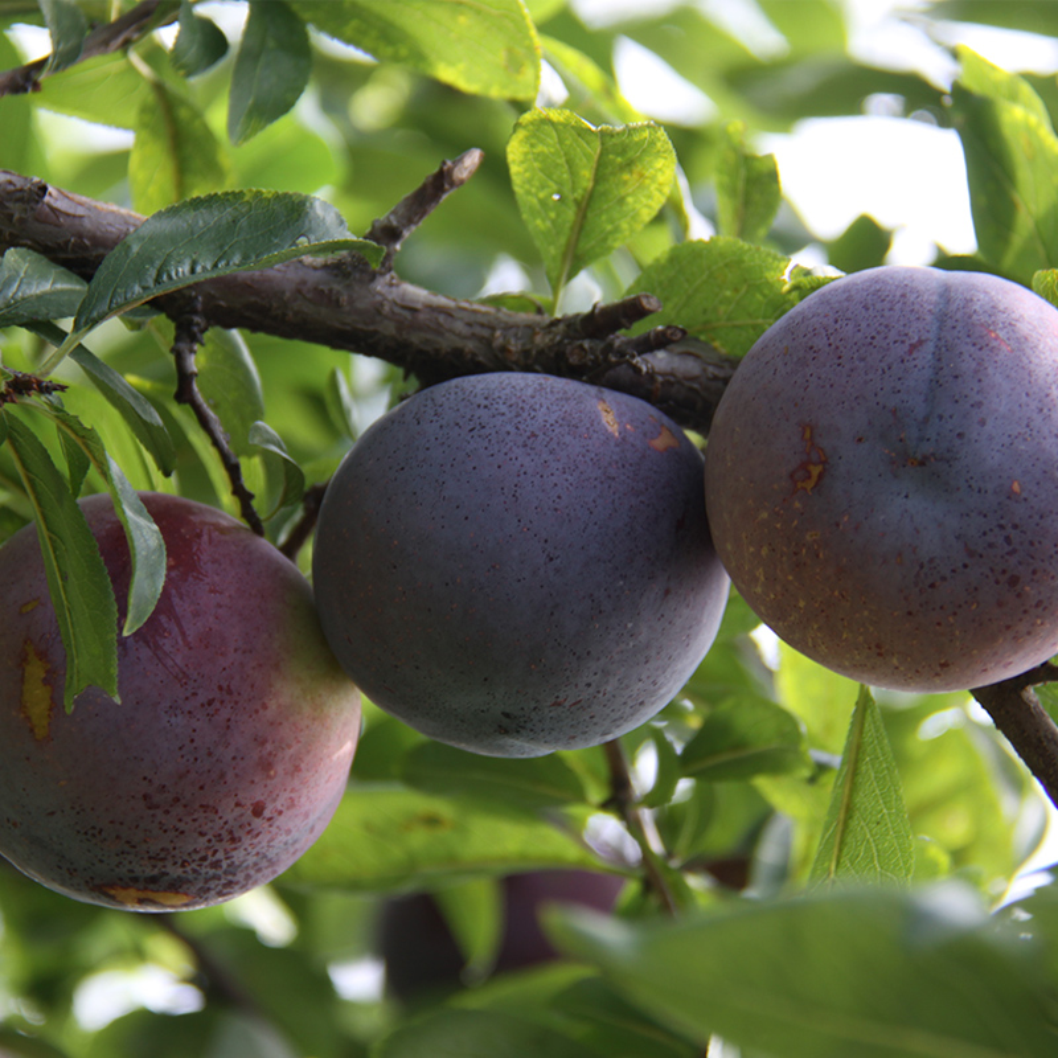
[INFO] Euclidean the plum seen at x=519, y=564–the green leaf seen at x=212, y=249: 56mm
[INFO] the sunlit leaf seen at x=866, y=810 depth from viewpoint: 237mm
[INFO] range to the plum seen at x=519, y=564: 216mm
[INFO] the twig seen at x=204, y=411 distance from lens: 237mm
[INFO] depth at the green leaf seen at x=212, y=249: 207mm
